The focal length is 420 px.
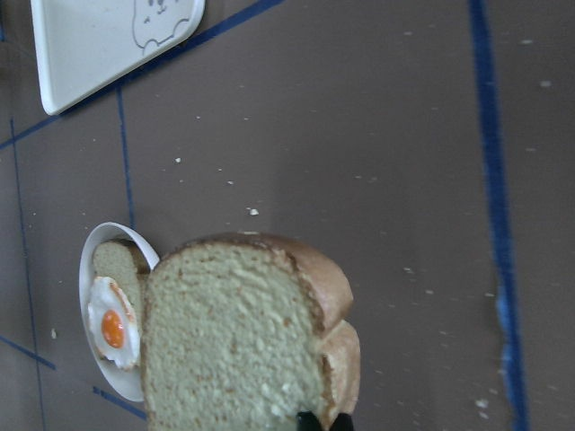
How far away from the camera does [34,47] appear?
653 millimetres

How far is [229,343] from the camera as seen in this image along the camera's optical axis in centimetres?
14.2

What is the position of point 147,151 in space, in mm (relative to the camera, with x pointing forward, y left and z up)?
(452, 153, 68)

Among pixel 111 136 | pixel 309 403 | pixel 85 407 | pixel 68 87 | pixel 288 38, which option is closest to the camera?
pixel 309 403

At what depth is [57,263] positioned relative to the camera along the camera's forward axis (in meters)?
0.654

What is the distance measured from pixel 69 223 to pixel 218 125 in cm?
36.5

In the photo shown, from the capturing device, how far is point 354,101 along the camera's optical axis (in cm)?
27.8

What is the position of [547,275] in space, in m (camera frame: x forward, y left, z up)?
(0.211, -0.132, -0.031)

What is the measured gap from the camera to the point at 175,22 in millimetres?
396

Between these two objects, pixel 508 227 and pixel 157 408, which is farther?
pixel 508 227

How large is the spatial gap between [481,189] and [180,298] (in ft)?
0.559

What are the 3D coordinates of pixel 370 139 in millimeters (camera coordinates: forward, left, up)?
(272, -54, 49)

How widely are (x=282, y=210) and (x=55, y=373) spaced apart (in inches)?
23.51

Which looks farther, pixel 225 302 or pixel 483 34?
pixel 483 34

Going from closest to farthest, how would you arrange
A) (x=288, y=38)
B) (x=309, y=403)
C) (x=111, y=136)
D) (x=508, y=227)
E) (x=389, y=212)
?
(x=309, y=403), (x=508, y=227), (x=389, y=212), (x=288, y=38), (x=111, y=136)

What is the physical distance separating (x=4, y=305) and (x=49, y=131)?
1.500 feet

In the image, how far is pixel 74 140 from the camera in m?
0.576

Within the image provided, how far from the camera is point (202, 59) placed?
0.379 meters

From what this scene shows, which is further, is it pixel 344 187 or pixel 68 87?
pixel 68 87

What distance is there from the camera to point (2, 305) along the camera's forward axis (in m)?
0.875

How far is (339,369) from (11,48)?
85.4 cm

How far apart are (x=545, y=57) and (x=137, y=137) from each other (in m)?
0.394

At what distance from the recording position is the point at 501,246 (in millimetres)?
224
